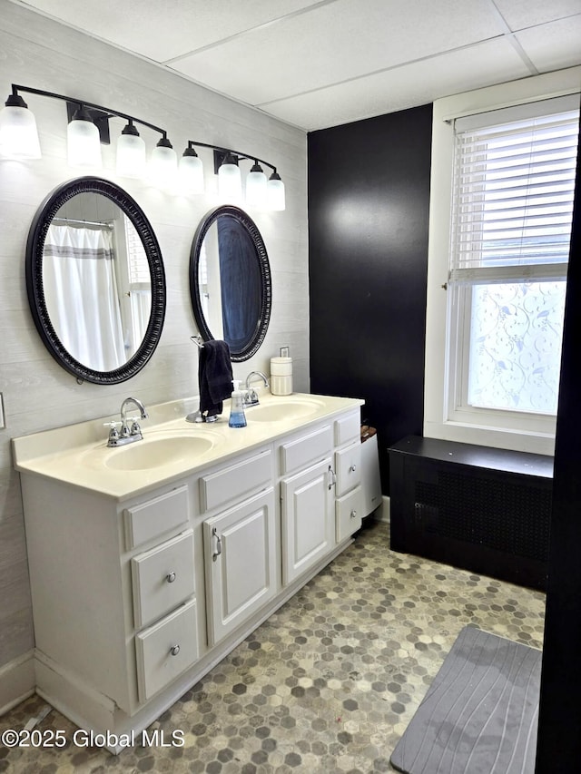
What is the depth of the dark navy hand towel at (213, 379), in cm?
231.1
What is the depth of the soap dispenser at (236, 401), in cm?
225.0
